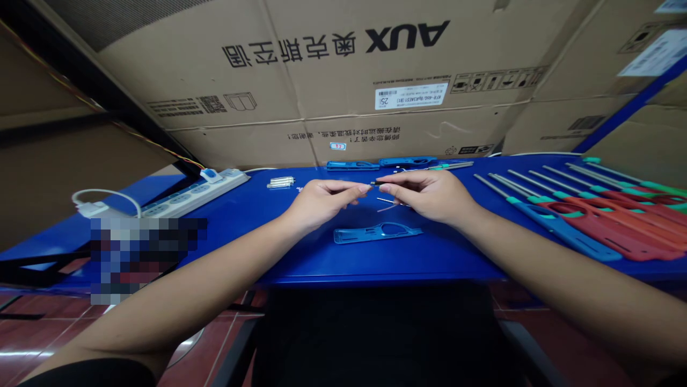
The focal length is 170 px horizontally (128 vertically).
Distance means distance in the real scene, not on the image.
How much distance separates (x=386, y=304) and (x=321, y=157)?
0.48 m

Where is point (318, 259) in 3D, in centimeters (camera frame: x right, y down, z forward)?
(-4.9, 14.0, 27.5)

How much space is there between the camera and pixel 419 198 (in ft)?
0.70

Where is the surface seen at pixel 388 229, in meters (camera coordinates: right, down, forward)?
(0.070, 0.084, 0.306)

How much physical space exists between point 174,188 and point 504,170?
89.3cm

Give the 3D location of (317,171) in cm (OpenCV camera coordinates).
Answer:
(-10.0, -9.0, 53.8)

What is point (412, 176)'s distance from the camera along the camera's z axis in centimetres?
22.6

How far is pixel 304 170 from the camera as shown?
53.9cm

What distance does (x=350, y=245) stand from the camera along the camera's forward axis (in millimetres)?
285

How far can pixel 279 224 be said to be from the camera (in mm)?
220

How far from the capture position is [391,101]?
369mm

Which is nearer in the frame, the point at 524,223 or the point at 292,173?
the point at 524,223

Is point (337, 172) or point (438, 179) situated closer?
point (438, 179)

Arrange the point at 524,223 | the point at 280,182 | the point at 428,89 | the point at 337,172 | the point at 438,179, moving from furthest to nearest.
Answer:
1. the point at 337,172
2. the point at 280,182
3. the point at 428,89
4. the point at 524,223
5. the point at 438,179

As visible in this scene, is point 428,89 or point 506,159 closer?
point 428,89

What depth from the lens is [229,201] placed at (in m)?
0.44

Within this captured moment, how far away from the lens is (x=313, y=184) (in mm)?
245

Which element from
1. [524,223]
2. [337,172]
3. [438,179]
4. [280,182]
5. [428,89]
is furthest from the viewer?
[337,172]

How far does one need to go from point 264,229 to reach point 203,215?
0.30 meters

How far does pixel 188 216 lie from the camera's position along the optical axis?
0.39 meters

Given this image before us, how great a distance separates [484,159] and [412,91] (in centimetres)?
32.6

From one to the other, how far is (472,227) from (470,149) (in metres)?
0.41

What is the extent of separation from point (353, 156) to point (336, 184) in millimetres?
275
